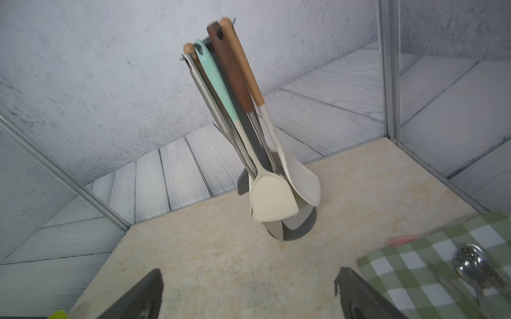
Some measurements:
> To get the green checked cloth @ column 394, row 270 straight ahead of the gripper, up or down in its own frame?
Down
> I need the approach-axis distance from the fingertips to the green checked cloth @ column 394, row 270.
12 centimeters
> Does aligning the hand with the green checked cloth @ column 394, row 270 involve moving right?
Yes
